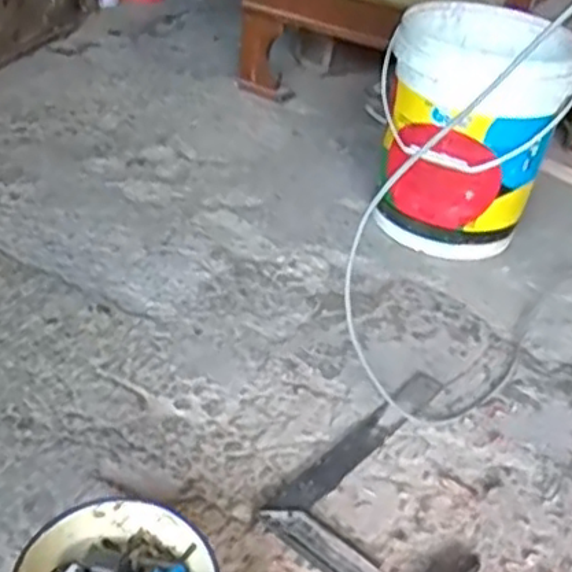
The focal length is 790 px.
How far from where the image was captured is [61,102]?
1.78 metres

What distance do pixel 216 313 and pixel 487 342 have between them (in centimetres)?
41.7

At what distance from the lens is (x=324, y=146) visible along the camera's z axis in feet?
5.73

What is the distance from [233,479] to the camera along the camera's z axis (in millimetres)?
941

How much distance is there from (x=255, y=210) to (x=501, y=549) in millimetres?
781

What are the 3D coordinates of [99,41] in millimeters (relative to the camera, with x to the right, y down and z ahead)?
(-502, -657, 2117)

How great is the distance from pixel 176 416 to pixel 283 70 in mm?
1298

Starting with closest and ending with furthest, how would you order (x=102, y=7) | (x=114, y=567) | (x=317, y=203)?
(x=114, y=567) → (x=317, y=203) → (x=102, y=7)

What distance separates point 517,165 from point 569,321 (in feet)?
0.89

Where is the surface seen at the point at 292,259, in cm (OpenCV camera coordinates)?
(1.2, -4.5, 135.4)

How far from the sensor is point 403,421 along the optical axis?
103.9 cm

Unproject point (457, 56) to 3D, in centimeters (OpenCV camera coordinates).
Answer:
(27.3, -36.4, 126.7)

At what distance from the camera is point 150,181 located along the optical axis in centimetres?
152.9

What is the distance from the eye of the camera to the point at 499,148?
1291mm

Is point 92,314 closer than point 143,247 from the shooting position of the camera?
Yes

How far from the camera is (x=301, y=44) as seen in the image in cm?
203.4

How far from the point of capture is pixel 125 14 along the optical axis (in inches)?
91.87

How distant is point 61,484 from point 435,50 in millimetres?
869

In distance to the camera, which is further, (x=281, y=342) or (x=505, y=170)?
(x=505, y=170)

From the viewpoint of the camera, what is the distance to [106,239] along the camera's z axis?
1340 mm

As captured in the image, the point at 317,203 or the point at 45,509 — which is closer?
the point at 45,509

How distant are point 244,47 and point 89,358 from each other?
111.8 cm

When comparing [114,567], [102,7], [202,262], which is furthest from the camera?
[102,7]
